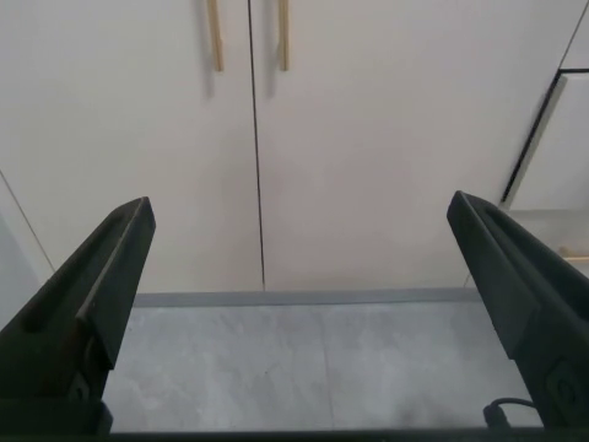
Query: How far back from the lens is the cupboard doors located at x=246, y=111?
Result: 21.8 inches
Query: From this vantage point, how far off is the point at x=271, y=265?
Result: 30.2 inches
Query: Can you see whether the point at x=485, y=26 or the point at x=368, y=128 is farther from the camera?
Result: the point at x=368, y=128
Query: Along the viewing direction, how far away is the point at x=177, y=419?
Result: 28.5 inches
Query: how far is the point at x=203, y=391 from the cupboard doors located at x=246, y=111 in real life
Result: 21.6 inches
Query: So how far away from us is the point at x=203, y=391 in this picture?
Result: 30.2 inches
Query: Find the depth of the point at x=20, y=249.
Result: 26.2 inches
